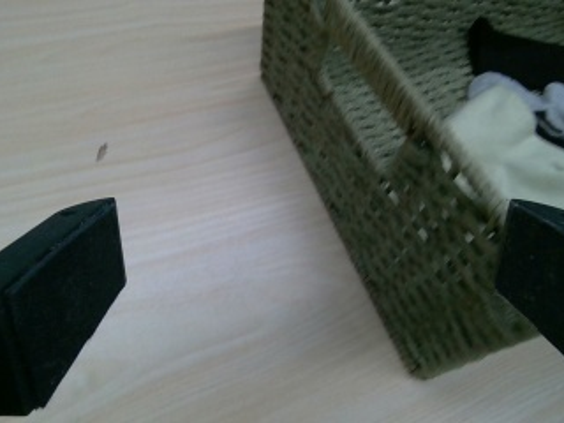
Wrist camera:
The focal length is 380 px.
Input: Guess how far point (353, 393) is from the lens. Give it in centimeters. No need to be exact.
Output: around 20 centimetres
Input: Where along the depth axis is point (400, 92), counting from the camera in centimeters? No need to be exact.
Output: around 16 centimetres
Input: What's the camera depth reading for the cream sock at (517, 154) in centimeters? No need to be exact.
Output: around 26 centimetres
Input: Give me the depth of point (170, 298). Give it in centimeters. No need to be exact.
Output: around 22 centimetres
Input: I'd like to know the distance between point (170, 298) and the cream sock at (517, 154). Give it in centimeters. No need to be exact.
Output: around 24 centimetres
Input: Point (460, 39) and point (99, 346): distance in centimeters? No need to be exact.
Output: around 40 centimetres
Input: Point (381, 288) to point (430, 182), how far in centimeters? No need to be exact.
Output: around 8 centimetres
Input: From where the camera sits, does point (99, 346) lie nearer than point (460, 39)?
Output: yes
